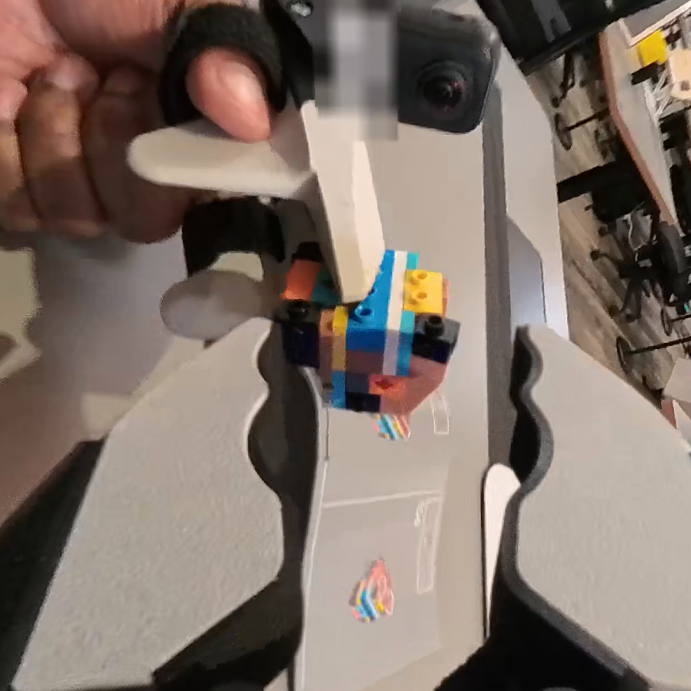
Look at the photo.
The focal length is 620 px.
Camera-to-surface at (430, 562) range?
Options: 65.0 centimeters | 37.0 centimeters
37.0 centimeters
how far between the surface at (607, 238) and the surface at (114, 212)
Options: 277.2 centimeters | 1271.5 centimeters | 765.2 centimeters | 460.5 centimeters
460.5 centimeters
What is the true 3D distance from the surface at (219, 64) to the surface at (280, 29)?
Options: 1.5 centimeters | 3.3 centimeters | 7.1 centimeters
3.3 centimeters
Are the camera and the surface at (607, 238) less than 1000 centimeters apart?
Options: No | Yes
Yes
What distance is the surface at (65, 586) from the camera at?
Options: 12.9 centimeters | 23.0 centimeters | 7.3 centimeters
7.3 centimeters
